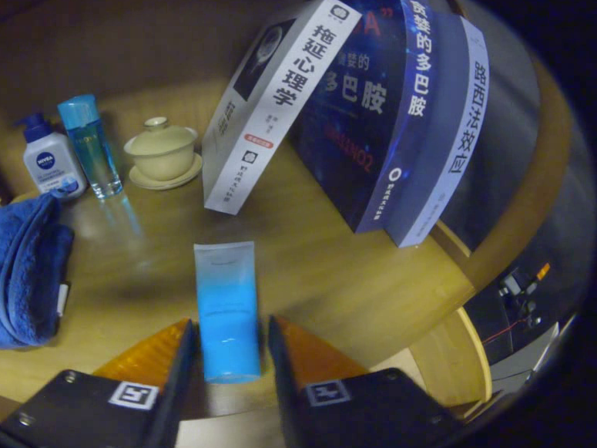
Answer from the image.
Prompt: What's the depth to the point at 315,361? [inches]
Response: 3.7 in from the camera.

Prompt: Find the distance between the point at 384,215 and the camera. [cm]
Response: 21.8 cm.

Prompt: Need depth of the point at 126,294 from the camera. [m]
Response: Its depth is about 0.146 m.

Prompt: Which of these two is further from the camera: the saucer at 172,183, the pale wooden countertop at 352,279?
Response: The saucer is further away.

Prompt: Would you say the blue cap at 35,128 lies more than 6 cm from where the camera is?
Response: Yes

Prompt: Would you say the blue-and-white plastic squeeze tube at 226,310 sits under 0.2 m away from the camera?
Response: Yes

